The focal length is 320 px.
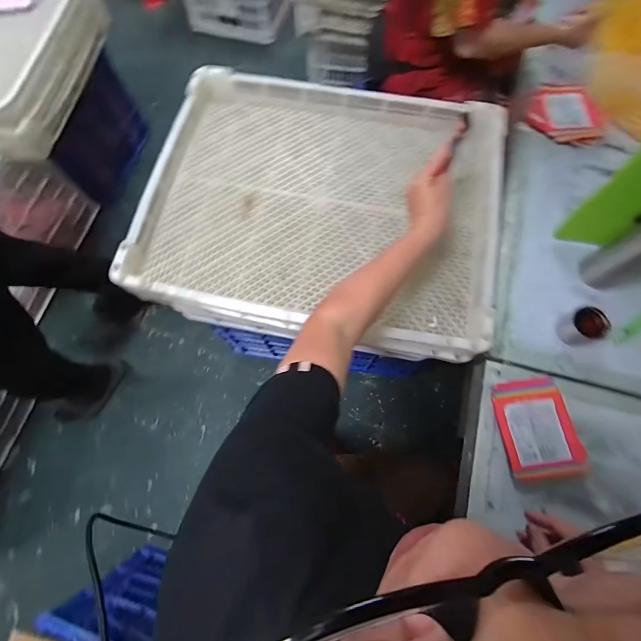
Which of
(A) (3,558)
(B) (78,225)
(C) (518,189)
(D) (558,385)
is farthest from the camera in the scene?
(B) (78,225)

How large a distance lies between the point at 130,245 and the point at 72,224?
1010 millimetres

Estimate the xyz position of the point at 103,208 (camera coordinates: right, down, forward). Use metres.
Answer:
(-0.956, -0.492, 1.420)

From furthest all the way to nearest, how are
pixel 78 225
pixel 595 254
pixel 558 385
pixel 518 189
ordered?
pixel 78 225 → pixel 518 189 → pixel 595 254 → pixel 558 385

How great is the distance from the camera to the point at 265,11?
1562 millimetres

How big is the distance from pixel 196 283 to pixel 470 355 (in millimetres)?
507

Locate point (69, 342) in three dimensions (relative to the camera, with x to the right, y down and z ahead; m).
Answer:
(-0.924, 0.082, 1.188)

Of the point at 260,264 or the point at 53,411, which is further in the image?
the point at 53,411

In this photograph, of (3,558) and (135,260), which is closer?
(135,260)

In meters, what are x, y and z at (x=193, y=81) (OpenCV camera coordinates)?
(-0.275, -0.516, 0.698)

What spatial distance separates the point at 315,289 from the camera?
0.60m

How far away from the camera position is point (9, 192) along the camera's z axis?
1.08m

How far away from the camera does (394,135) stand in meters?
0.68

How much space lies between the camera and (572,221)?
2.067ft

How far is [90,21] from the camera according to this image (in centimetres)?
106.0

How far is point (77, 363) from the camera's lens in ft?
3.58

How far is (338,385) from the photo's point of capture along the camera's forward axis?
335 millimetres

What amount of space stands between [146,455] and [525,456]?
3.770ft

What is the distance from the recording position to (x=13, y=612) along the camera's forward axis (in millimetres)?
988

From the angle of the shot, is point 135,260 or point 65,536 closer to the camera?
point 135,260

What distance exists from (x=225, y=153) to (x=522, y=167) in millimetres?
624

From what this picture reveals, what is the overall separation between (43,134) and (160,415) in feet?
3.15

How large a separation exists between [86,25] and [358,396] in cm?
152.9
